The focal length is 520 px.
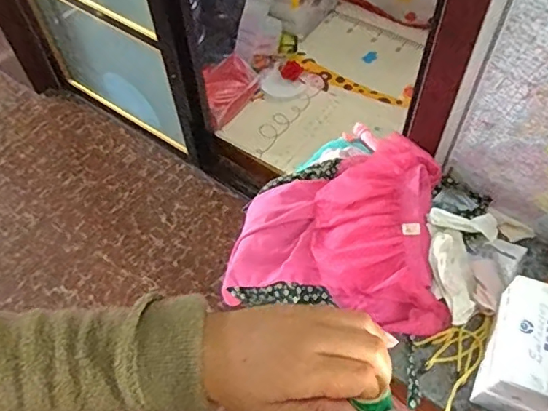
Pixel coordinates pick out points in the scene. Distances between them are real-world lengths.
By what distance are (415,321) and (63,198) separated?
152.5 cm

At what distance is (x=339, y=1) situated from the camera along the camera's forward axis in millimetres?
2386

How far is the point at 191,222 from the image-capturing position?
1893mm

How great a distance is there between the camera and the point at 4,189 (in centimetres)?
206.9

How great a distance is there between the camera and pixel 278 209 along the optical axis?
105.5 cm

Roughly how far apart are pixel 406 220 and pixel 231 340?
0.676 meters

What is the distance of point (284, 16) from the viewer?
208.9 centimetres

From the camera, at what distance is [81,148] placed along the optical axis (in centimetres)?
213.5

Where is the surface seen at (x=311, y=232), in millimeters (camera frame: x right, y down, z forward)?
(73, 53, 1013)

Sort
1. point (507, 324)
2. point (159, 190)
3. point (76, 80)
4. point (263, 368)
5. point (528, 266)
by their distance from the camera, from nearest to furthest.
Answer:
point (263, 368) → point (507, 324) → point (528, 266) → point (159, 190) → point (76, 80)

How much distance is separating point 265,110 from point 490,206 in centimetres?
110.8

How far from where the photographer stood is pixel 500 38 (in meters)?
0.802

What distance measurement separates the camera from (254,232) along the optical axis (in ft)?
3.416

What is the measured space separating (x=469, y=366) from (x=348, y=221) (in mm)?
336

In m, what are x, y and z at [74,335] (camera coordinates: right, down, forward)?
(-0.138, 0.090, 0.364)

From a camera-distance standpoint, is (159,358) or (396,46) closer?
(159,358)

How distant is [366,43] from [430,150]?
50.31 inches

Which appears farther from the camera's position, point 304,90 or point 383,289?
point 304,90

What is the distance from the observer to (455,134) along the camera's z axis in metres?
1.012

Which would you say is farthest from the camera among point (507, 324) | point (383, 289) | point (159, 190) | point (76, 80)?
point (76, 80)

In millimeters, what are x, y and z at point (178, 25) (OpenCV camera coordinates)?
(-284, -536, 1546)

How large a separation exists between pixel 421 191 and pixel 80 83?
185.9cm

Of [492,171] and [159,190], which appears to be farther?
[159,190]
